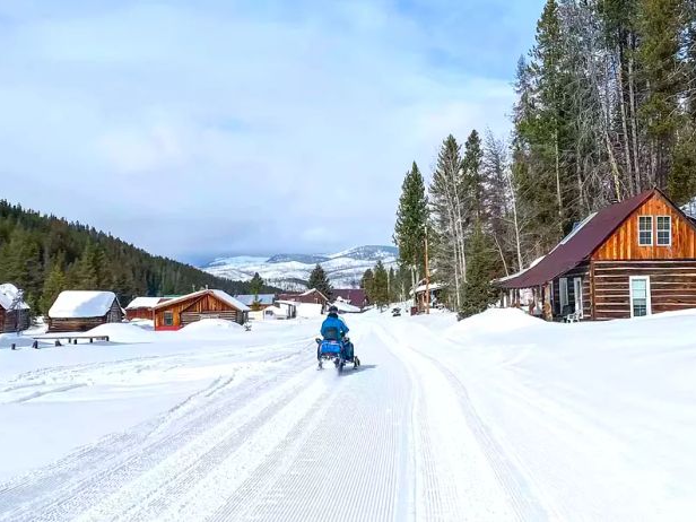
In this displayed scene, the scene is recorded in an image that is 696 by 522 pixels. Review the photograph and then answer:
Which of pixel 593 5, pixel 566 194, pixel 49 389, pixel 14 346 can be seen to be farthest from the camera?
pixel 566 194

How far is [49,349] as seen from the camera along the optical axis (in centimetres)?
2513

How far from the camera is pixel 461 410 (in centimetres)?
922

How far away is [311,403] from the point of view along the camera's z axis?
399 inches

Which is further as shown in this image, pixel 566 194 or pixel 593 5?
pixel 566 194

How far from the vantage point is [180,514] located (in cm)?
463

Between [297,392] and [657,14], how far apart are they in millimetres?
25594

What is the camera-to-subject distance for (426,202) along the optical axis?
68.8 metres

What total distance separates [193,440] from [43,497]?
7.78 ft

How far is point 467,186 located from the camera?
199 ft

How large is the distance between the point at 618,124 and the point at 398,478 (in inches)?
1381

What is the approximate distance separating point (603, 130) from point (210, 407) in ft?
102

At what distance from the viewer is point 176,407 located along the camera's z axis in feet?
31.7

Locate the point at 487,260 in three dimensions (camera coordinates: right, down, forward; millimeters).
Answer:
(9577, -37, 40890)

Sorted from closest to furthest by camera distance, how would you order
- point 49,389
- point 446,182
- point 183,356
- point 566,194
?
point 49,389, point 183,356, point 566,194, point 446,182

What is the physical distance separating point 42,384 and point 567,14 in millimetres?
35663

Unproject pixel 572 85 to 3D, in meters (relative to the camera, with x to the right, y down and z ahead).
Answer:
(13.86, -10.86, 36.90)

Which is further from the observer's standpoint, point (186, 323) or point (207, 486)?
point (186, 323)

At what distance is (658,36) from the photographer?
27.3 m

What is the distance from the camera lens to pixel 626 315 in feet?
89.1

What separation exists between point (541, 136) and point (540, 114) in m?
1.44

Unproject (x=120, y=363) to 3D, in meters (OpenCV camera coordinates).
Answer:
(-7.40, 3.32, 19.14)

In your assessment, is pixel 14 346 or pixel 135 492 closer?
pixel 135 492
